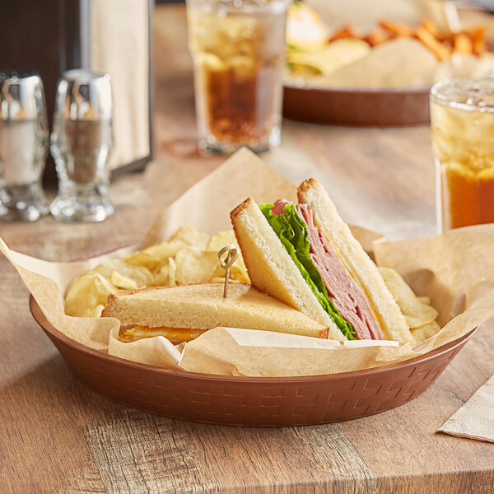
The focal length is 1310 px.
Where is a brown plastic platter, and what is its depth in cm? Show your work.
Pixel: (250, 389)
Edge pixels: (76, 373), (421, 393)
Span in the image = sqrt((421 - 76)^2 + (393 - 373)^2) = 346 px
Real span: about 21.9 cm
Distance from the camera = focal length * real span / span in the image = 1310 * 21.9 / 346 = 82.9 cm
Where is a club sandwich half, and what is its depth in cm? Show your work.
Pixel: (203, 311)
Edge pixels: (103, 309), (325, 324)
Span in the image = sqrt((325 - 103)^2 + (324 - 309)^2) = 223 px
Real span: about 14.6 cm
Distance from the camera = focal length * real span / span in the image = 1310 * 14.6 / 223 = 85.8 cm
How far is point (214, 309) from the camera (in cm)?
84.1
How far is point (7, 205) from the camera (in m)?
1.255
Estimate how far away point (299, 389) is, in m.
0.806
